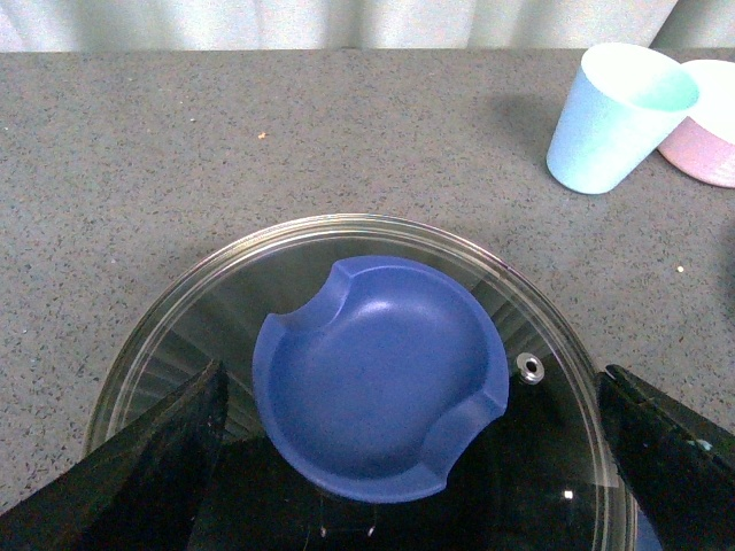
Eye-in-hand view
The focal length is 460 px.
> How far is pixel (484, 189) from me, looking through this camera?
~0.333 metres
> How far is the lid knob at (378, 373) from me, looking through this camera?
~0.107 metres
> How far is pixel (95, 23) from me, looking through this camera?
~0.380 metres
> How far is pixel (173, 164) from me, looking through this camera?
~0.319 metres
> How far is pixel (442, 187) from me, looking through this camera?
~0.330 metres
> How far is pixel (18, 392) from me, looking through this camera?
~0.221 metres
